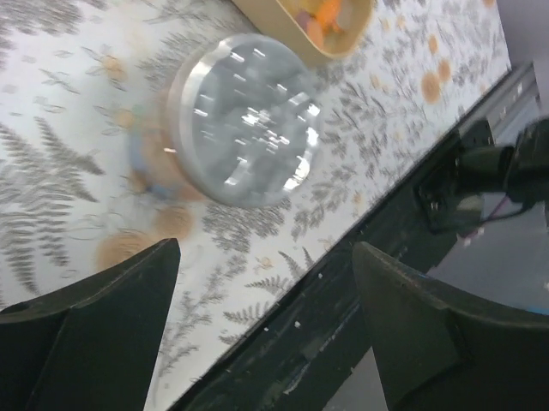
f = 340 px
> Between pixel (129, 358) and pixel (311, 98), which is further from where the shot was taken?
pixel (311, 98)
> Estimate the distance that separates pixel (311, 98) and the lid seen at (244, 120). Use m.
0.046 metres
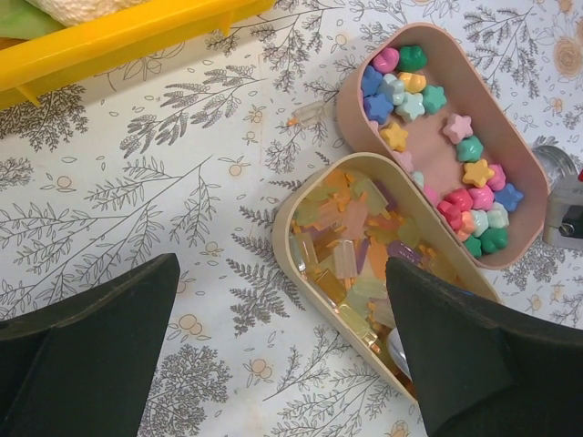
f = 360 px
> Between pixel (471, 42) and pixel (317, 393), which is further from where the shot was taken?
pixel (471, 42)
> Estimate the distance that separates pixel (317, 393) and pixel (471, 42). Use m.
0.327 metres
